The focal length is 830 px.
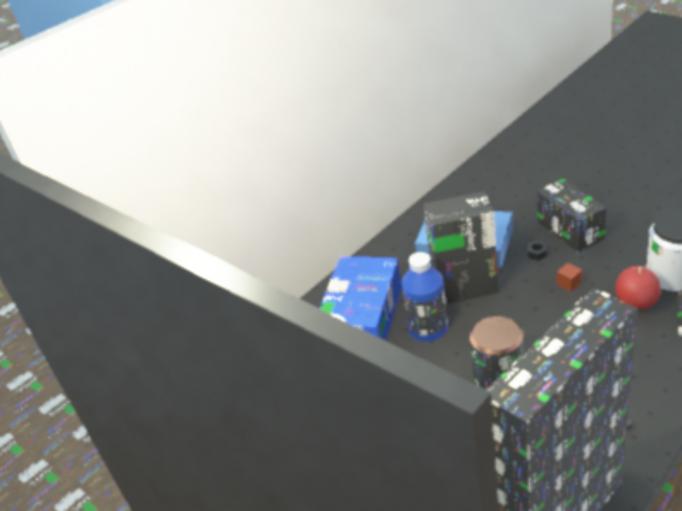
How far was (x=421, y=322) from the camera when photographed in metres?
1.269

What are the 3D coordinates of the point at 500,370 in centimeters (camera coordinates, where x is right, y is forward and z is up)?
(22.0, 112.2, -15.9)

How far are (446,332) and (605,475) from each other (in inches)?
15.34

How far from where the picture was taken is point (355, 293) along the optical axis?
51.77 inches

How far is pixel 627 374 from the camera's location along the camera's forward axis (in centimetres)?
89.5

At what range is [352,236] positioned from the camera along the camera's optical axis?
1.657m

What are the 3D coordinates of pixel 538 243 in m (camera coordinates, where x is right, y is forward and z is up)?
(0.342, 1.408, 0.021)

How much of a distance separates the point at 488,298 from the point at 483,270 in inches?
2.19

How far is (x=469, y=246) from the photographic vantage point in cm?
128.4

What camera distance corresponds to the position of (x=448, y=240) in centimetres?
127.1

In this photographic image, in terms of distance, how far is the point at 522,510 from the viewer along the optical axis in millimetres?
850

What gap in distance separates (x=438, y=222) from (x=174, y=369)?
562 mm

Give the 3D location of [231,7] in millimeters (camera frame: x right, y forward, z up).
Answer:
(-157, 1257, 365)

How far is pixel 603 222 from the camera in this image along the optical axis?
138.7 centimetres

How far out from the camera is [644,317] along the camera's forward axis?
49.27 inches
